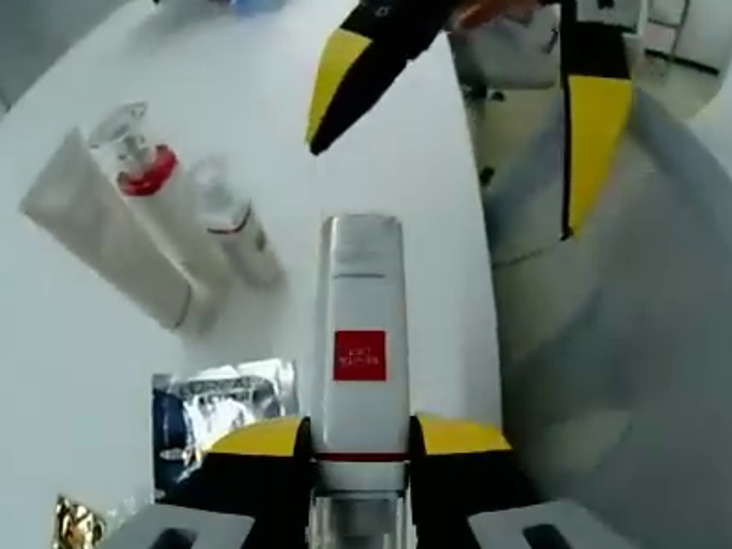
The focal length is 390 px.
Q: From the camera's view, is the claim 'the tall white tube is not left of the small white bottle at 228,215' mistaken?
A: yes
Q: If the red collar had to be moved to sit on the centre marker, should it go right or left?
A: right
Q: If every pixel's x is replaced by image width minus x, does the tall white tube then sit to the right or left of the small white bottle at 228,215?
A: right
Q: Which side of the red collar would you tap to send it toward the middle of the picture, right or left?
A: left
